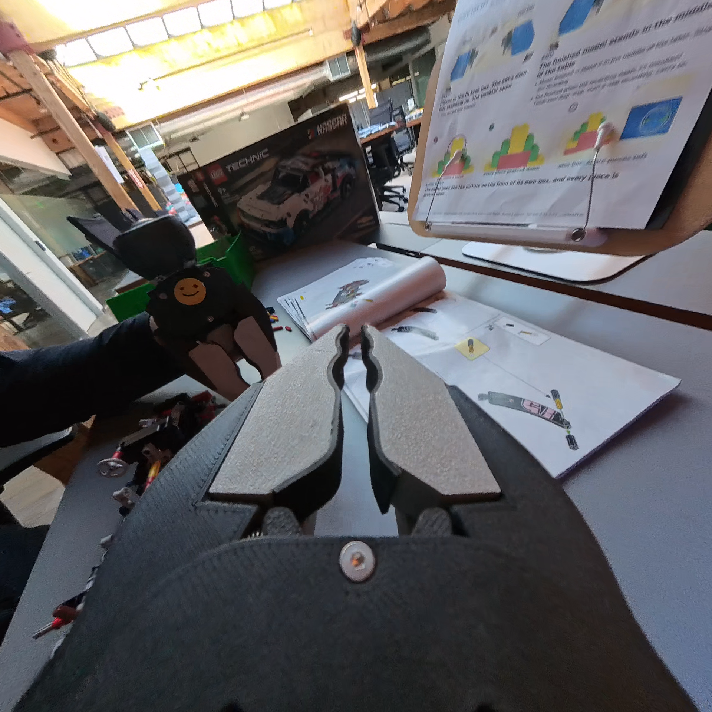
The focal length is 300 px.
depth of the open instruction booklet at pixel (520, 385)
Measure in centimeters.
Approx. 24.9 cm.
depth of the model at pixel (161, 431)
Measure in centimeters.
Approx. 28.9 cm.
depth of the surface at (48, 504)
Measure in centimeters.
Approx. 145.8 cm.
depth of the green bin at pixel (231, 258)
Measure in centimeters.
Approx. 62.8 cm.
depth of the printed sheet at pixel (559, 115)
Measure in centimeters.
Approx. 28.8 cm.
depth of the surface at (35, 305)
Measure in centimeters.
Approx. 380.1 cm.
